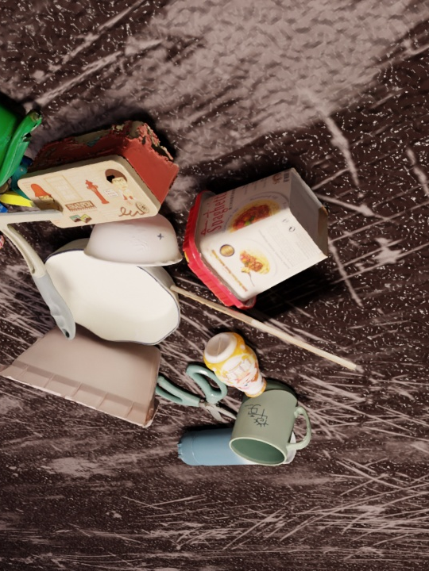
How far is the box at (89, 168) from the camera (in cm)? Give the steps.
Opposite edges: (28, 198), (173, 159)
Real size parallel to the image plane ≈ 16.8 cm
Size in pixels = √((173 − 28)² + (198 − 159)²) = 150 px
Focal length ≈ 730 px
Depth = focal length × real size ÷ size in pixels = 730 × 16.8 ÷ 150 = 81.8 cm
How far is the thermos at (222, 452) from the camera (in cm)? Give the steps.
Opposite edges: (178, 453), (294, 452)
Real size parallel to the image plane ≈ 19.9 cm
Size in pixels = √((294 − 178)² + (453 − 452)²) = 116 px
Depth = focal length × real size ÷ size in pixels = 730 × 19.9 ÷ 116 = 125.2 cm
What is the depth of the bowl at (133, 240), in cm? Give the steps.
Opposite edges: (85, 253), (177, 237)
Real size parallel to the image plane ≈ 11.0 cm
Size in pixels = √((177 − 85)² + (253 − 237)²) = 93 px
Depth = focal length × real size ÷ size in pixels = 730 × 11.0 ÷ 93 = 86.3 cm
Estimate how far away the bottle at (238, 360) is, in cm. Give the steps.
Opposite edges: (211, 338), (263, 391)
Real size parallel to the image plane ≈ 10.7 cm
Size in pixels = √((263 − 211)² + (391 − 338)²) = 74 px
Depth = focal length × real size ÷ size in pixels = 730 × 10.7 ÷ 74 = 105.6 cm
